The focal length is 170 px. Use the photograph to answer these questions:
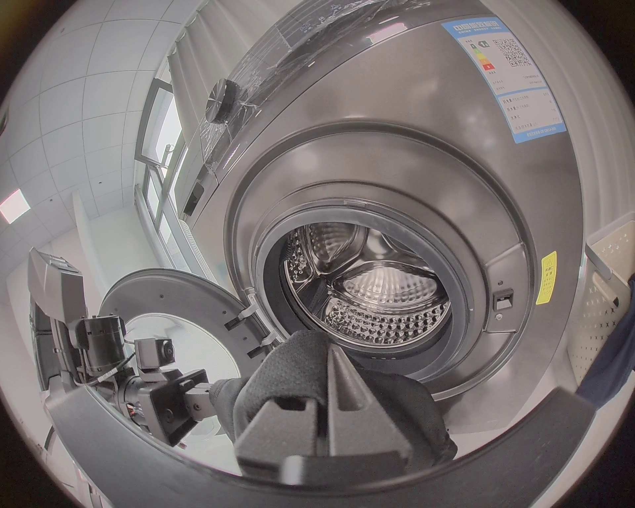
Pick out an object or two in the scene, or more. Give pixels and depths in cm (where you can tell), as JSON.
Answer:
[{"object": "cloth", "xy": [291, 377]}, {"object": "drum", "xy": [371, 291], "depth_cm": 53.0}]

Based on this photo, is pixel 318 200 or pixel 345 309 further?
pixel 345 309

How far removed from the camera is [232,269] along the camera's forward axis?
316mm

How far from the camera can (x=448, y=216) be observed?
0.12 m

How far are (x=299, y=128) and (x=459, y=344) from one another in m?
0.29

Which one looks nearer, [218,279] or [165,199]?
[218,279]

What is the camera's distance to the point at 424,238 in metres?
0.13

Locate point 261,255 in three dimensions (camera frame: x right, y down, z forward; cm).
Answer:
(-8.3, 0.3, 24.6)

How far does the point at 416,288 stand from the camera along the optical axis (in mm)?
454

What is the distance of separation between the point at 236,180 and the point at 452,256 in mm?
257

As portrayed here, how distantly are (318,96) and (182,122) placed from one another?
1560 millimetres

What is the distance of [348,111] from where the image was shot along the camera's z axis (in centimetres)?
11.3

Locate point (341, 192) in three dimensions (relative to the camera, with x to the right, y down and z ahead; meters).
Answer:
(0.023, -0.058, 0.158)

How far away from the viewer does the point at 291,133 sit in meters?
0.14

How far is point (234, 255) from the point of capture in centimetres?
29.5

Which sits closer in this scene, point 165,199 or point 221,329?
point 221,329

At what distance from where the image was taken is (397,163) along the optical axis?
12.2 cm

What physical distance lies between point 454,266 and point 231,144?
27.5 centimetres
